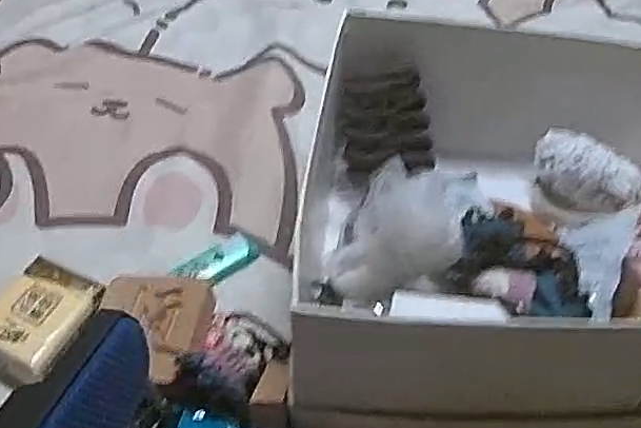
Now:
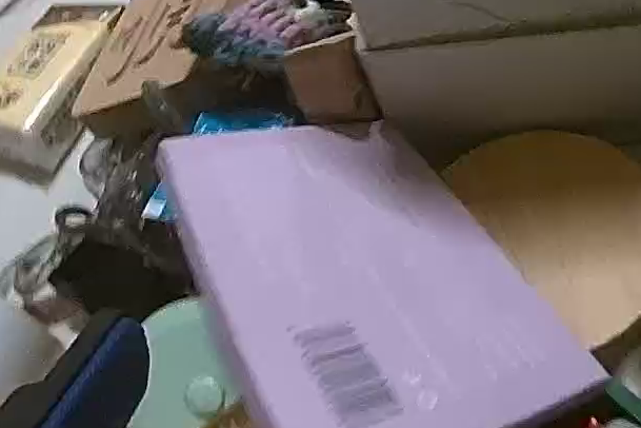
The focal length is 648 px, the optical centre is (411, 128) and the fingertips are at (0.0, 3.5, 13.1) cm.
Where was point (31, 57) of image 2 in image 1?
[31, 304]
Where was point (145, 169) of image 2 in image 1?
out of view
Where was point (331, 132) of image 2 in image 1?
out of view
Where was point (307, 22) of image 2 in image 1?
[252, 367]
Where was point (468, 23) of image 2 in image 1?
[351, 404]
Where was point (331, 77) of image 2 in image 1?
[271, 415]
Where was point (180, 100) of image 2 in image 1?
[164, 391]
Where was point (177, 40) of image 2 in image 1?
[161, 348]
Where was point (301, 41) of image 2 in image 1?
[248, 382]
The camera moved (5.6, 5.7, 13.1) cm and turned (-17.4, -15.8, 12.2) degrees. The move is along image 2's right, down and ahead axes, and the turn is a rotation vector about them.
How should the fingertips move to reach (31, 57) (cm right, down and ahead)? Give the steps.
Same point in image 1: (31, 304)
Lens distortion: significant, but it mostly cancels in the depth
With the camera's turn undone = (31, 304) rotated by (17.4, 15.8, -12.2) degrees = (272, 143)
Disparity in x = 272 - 31 = 241 px
Pixels from centre = 272 - 411 = -139 px
Depth = (focal length * move right - pixels from centre * move ahead) / disparity = (648 * 5.6 - (-139) * 13.1) / 241 = (3628.8 - (-1820.9)) / 241 = 5449.7 / 241 = 22.6 cm
Right of the camera: about -15.2 cm
Down from the camera: about -2.9 cm
From the fingertips = (right, down, depth) - fingertips = (-15.2, -2.9, 22.6) - (0.0, 3.5, 13.1) = (-15.2, -6.4, 9.5) cm
If I closed now, would that point be between the fingertips? no
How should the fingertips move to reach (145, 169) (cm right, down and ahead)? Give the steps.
Same point in image 1: out of view, so can't triangulate
Depth by eye: about 17.5 cm
Right of the camera: about -7.6 cm
Down from the camera: about 1.2 cm
From the fingertips = (right, down, depth) - fingertips = (-7.6, 1.2, 17.5) - (0.0, 3.5, 13.1) = (-7.6, -2.3, 4.4) cm
If I closed now, would that point be between the fingertips? no
